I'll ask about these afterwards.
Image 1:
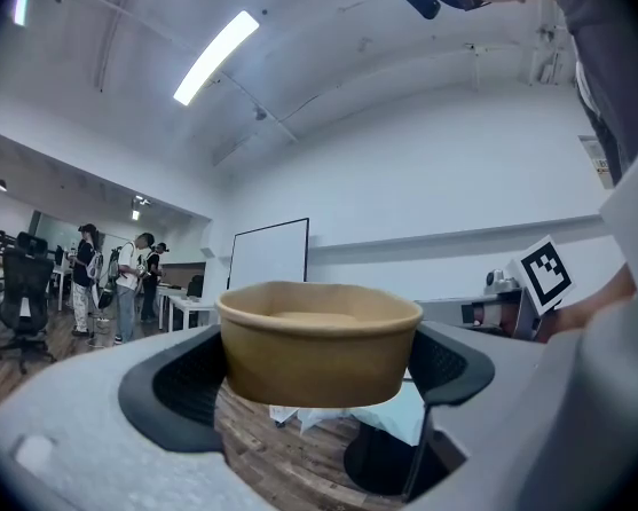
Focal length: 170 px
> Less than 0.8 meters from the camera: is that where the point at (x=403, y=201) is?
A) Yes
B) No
B) No
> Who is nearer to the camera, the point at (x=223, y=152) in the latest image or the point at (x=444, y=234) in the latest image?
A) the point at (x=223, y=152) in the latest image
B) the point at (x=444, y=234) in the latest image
B) the point at (x=444, y=234) in the latest image
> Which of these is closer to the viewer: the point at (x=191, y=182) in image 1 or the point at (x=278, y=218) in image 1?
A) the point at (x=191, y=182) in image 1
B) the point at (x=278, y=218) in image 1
B) the point at (x=278, y=218) in image 1
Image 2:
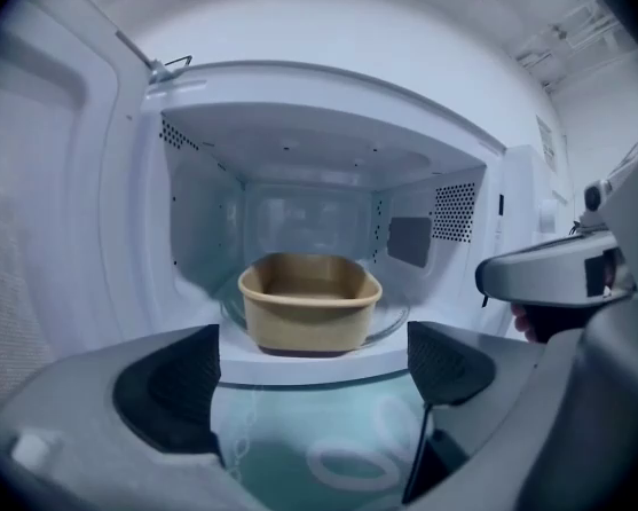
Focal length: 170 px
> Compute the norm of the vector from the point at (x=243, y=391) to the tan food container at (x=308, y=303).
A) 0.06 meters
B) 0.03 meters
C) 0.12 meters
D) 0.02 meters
C) 0.12 meters
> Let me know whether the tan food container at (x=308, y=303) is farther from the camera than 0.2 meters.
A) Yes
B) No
B) No
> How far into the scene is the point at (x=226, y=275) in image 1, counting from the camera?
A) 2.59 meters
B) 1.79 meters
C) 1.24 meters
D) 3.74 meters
A) 2.59 meters
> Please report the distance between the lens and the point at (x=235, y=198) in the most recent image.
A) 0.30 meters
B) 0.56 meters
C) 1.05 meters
A) 0.30 meters
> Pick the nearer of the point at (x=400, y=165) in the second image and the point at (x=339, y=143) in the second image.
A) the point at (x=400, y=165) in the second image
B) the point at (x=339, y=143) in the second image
B) the point at (x=339, y=143) in the second image
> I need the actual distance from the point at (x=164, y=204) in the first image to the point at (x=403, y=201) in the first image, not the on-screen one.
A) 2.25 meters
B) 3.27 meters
B) 3.27 meters
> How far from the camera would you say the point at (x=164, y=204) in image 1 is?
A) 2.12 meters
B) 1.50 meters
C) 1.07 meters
A) 2.12 meters
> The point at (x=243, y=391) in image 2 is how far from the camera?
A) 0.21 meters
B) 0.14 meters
B) 0.14 meters
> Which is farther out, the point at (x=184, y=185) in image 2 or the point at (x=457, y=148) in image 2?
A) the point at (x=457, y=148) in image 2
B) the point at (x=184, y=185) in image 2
B) the point at (x=184, y=185) in image 2
